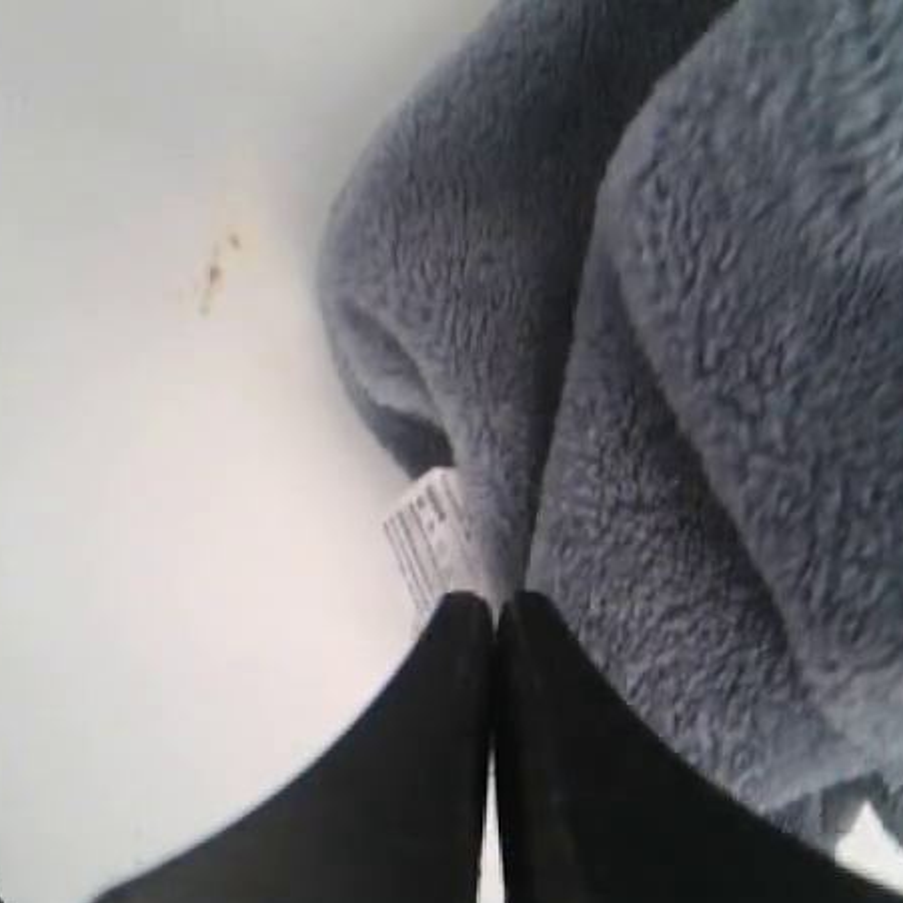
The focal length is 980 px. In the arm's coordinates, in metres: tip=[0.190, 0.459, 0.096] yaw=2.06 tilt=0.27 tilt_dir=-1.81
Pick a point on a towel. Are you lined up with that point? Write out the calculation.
Towel: pixel (803, 361)
Going straight down, the gripper lands at: (544, 592)
Gap right in the picture: about 0.036 m
Gap up in the picture: about 0.043 m
Picture right, in the arm's axes = (cos(yaw), sin(yaw)) = (cos(2.06), sin(2.06)) = (-0.470, 0.883)
Picture up, in the arm's axes = (-sin(yaw), cos(yaw)) = (-0.883, -0.470)
Move = gap right * picture right + gap up * picture up = 0.036 * (-0.470, 0.883) + 0.043 * (-0.883, -0.470) = (-0.055, 0.012) m
Target = tip + move = (0.190, 0.459) + (-0.055, 0.012) = (0.135, 0.471) m
Length of the move = sqrt((-0.055)^2 + 0.012^2) = 0.056 m
Lined up (within 0.02 m)? 0.056 >= 0.02, so no
